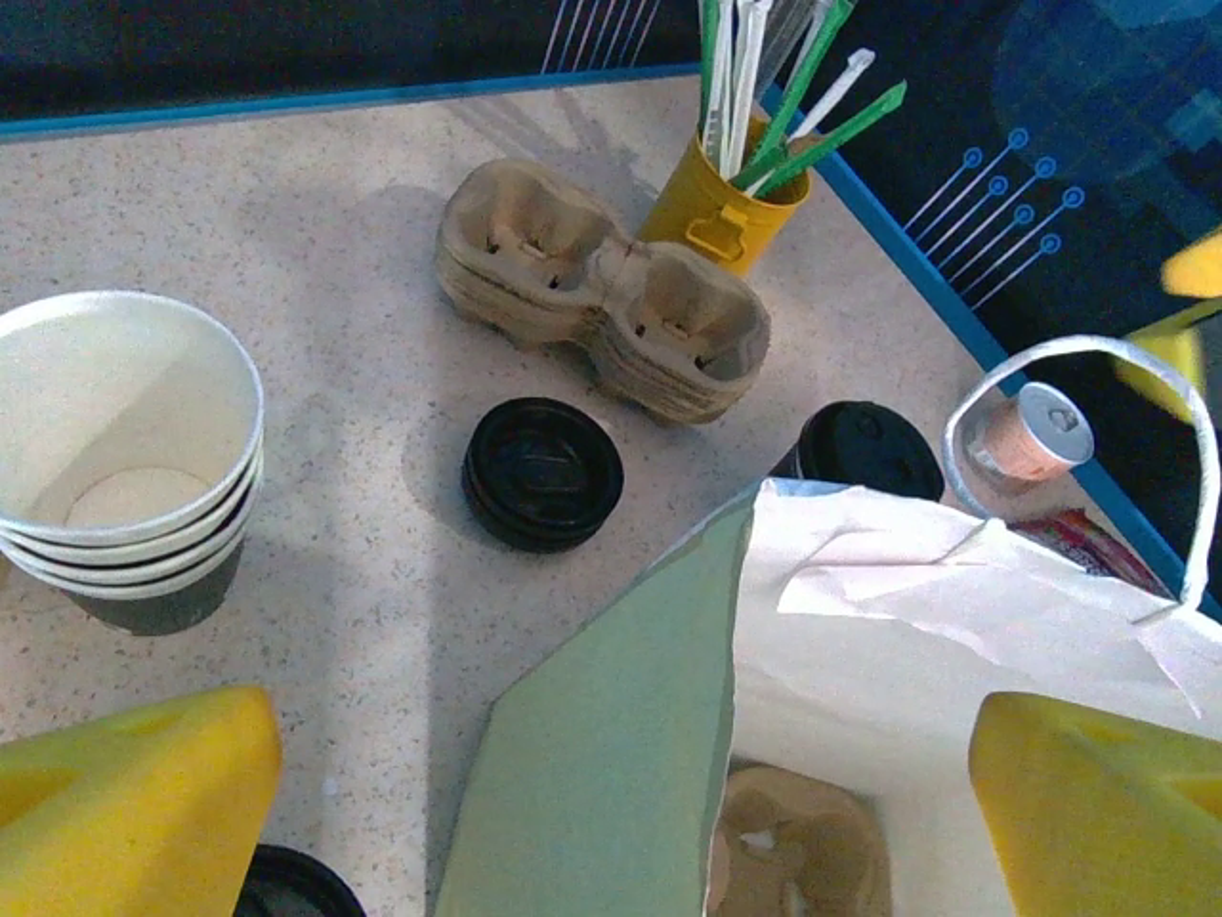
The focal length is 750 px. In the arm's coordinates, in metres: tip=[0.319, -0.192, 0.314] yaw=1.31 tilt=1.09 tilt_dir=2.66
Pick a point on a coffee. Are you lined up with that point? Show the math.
Coffee: pixel (869, 449)
Spot straight below the gripper: (361, 872)
Offset right in the picture ≈ 0.218 m
Offset up in the picture ≈ 0.203 m
Picture right, in the arm's axes = (cos(yaw), sin(yaw)) = (cos(1.31), sin(1.31)) = (0.258, 0.966)
Picture up, in the arm's axes = (-sin(yaw), cos(yaw)) = (-0.966, 0.258)
Move = offset right × picture right + offset up × picture up = 0.218 × (0.258, 0.966) + 0.203 × (-0.966, 0.258) = (-0.140, 0.263) m
Goal = tip + move = (0.319, -0.192) + (-0.140, 0.263) = (0.179, 0.071) m
Distance to move = √((-0.140)² + 0.263²) = 0.298 m
Lined up (within 0.02 m)? 0.298 ≥ 0.02, so no
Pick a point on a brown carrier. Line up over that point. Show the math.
Brown carrier: pixel (793, 860)
Spot straight below the gripper: (361, 872)
Offset right in the picture ≈ 0.223 m
Offset up in the picture ≈ 0.012 m
Picture right, in the arm's axes = (cos(yaw), sin(yaw)) = (cos(1.31), sin(1.31)) = (0.258, 0.966)
Picture up, in the arm's axes = (-sin(yaw), cos(yaw)) = (-0.966, 0.258)
Move = offset right × picture right + offset up × picture up = 0.223 × (0.258, 0.966) + 0.012 × (-0.966, 0.258) = (0.046, 0.219) m
Goal = tip + move = (0.319, -0.192) + (0.046, 0.219) = (0.365, 0.027) m
Distance to move = √(0.046² + 0.219²) = 0.224 m
Already lined up (within 0.02 m)? 0.224 ≥ 0.02, so no
